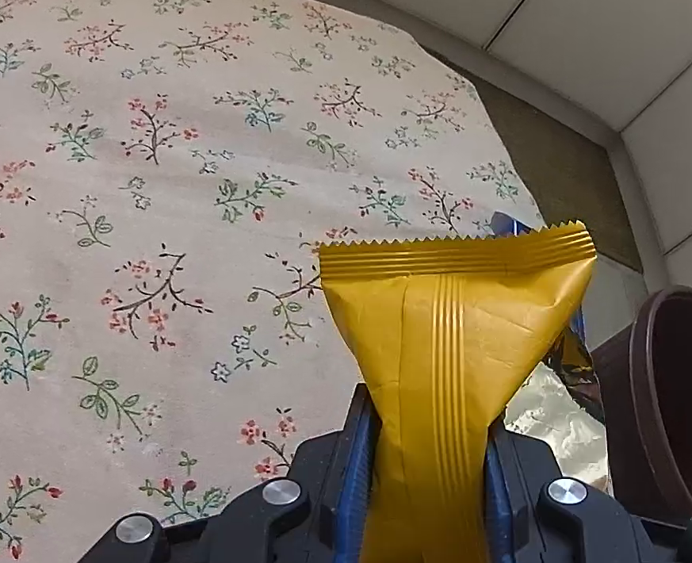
Input: Which has the larger distance to the camera, the surface at <94, 34> or the floral table at <38, 232>?
A. the floral table at <38, 232>
B. the surface at <94, 34>
Output: B.
Input: What's the length of the vector from the surface at <74, 518> to the floral table at <38, 232>?
A. 140 millimeters
B. 215 millimeters
Output: A.
Input: Which is further into the scene, the surface at <74, 518> or the surface at <198, 381>?
A. the surface at <198, 381>
B. the surface at <74, 518>
Output: A.
Input: How long would a straight line from the surface at <456, 82> to the surface at <94, 34> be?
A. 235 millimeters
B. 114 millimeters
C. 164 millimeters
D. 338 millimeters
Output: D.
